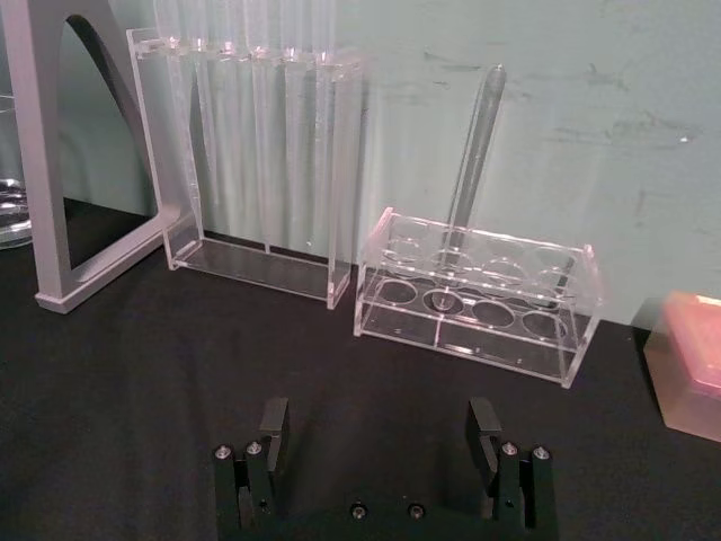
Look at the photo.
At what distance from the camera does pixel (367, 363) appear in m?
0.305 m

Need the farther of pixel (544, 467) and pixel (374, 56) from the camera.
pixel (374, 56)

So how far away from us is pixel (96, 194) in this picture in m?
0.478 m

